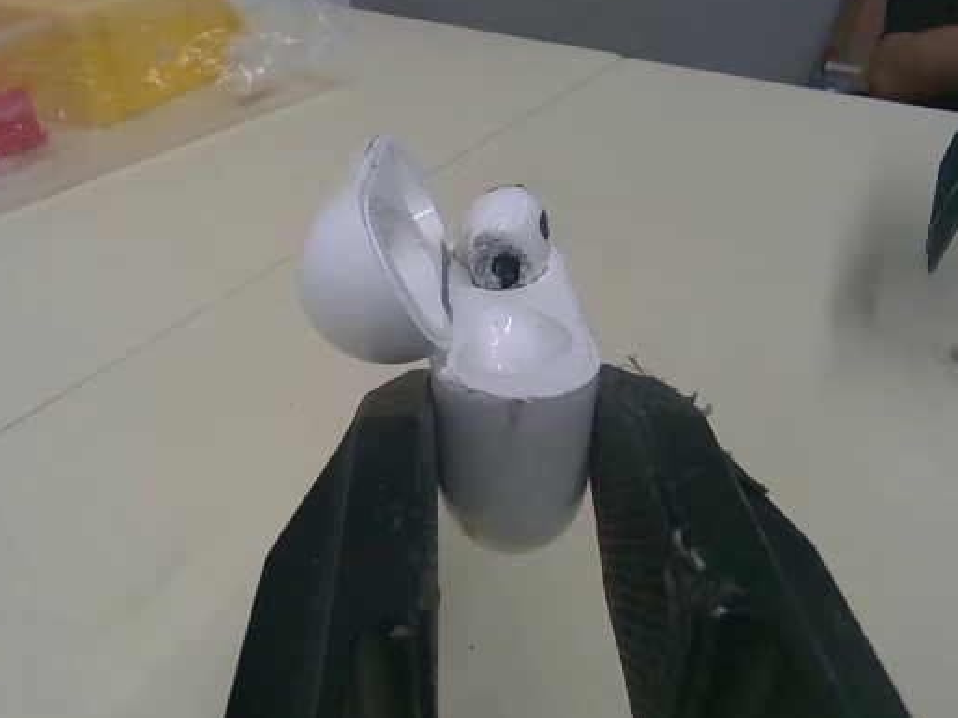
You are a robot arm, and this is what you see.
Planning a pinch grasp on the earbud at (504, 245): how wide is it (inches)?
Approximately 0.4 inches
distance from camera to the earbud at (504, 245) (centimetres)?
Approximately 8.9 centimetres
